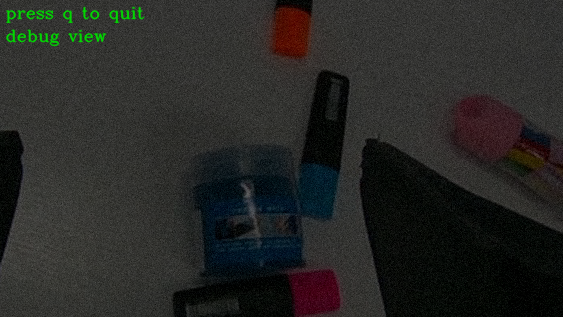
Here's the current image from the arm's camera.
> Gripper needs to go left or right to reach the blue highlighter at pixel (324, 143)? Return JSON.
{"answer": "right"}
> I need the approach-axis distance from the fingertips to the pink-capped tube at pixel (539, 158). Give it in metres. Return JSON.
{"answer_m": 0.157}
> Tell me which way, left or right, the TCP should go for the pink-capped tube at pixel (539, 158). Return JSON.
{"answer": "right"}
